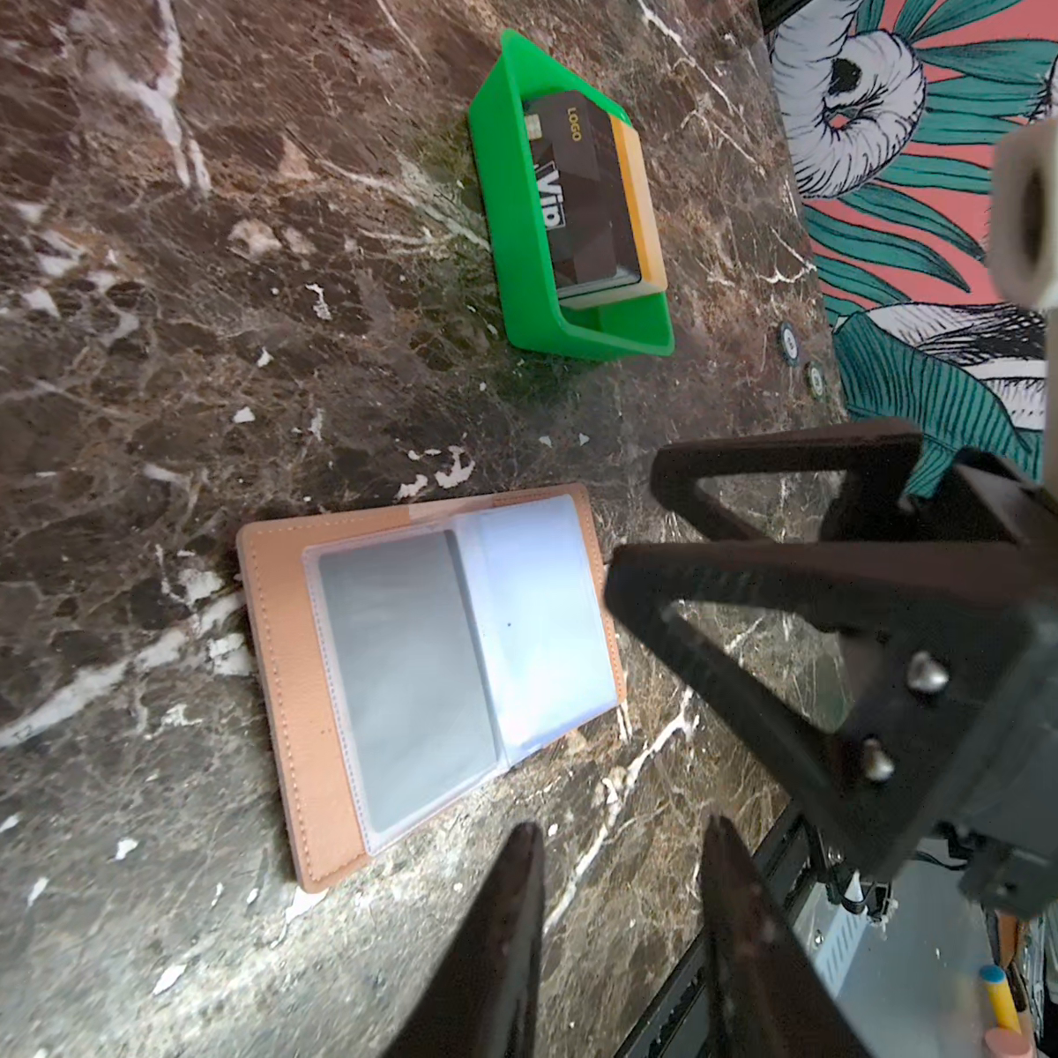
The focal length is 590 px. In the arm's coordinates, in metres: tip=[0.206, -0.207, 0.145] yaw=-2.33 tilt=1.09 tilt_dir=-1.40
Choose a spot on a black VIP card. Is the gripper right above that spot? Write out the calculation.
Black VIP card: at (584, 200)
Where the gripper would land: (274, 798)
Gap right in the picture: about 0.081 m
Gap up in the picture: about 0.237 m
Picture right, in the arm's axes = (cos(yaw), sin(yaw)) = (cos(-2.33), sin(-2.33)) = (-0.688, -0.725)
Picture up, in the arm's axes = (-sin(yaw), cos(yaw)) = (0.725, -0.688)
Move = gap right * picture right + gap up * picture up = 0.081 * (-0.688, -0.725) + 0.237 * (0.725, -0.688) = (0.116, -0.222) m
Target = tip + move = (0.206, -0.207) + (0.116, -0.222) = (0.322, -0.429) m
Length of the move = sqrt(0.116^2 + (-0.222)^2) = 0.250 m
Lined up (within 0.02 m)? 0.250 >= 0.02, so no
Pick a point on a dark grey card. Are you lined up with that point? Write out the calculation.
Dark grey card: at (403, 676)
Where the gripper would land: (274, 798)
Gap right in the picture: about 0.035 m
Gap up in the picture: about 0.033 m
Picture right, in the arm's axes = (cos(yaw), sin(yaw)) = (cos(-2.33), sin(-2.33)) = (-0.688, -0.725)
Picture up, in the arm's axes = (-sin(yaw), cos(yaw)) = (0.725, -0.688)
Move = gap right * picture right + gap up * picture up = 0.035 * (-0.688, -0.725) + 0.033 * (0.725, -0.688) = (0.000, -0.048) m
Target = tip + move = (0.206, -0.207) + (0.000, -0.048) = (0.206, -0.255) m
Length of the move = sqrt(0.000^2 + (-0.048)^2) = 0.048 m
Lined up (within 0.02 m)? 0.048 >= 0.02, so no
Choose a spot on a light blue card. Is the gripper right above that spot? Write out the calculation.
Light blue card: at (540, 623)
Where the gripper would land: (274, 798)
Gap right in the picture: about 0.093 m
Gap up in the picture: about 0.057 m
Picture right, in the arm's axes = (cos(yaw), sin(yaw)) = (cos(-2.33), sin(-2.33)) = (-0.688, -0.725)
Picture up, in the arm's axes = (-sin(yaw), cos(yaw)) = (0.725, -0.688)
Move = gap right * picture right + gap up * picture up = 0.093 * (-0.688, -0.725) + 0.057 * (0.725, -0.688) = (-0.023, -0.107) m
Target = tip + move = (0.206, -0.207) + (-0.023, -0.107) = (0.183, -0.314) m
Length of the move = sqrt((-0.023)^2 + (-0.107)^2) = 0.109 m
Lined up (within 0.02 m)? 0.109 >= 0.02, so no
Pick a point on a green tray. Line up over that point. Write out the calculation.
Green tray: at (522, 266)
Where the gripper would land: (274, 798)
Gap right in the picture: about 0.060 m
Gap up in the picture: about 0.197 m
Picture right, in the arm's axes = (cos(yaw), sin(yaw)) = (cos(-2.33), sin(-2.33)) = (-0.688, -0.725)
Picture up, in the arm's axes = (-sin(yaw), cos(yaw)) = (0.725, -0.688)
Move = gap right * picture right + gap up * picture up = 0.060 * (-0.688, -0.725) + 0.197 * (0.725, -0.688) = (0.102, -0.179) m
Target = tip + move = (0.206, -0.207) + (0.102, -0.179) = (0.308, -0.386) m
Length of the move = sqrt(0.102^2 + (-0.179)^2) = 0.206 m
Already lined up (within 0.02 m)? 0.206 >= 0.02, so no
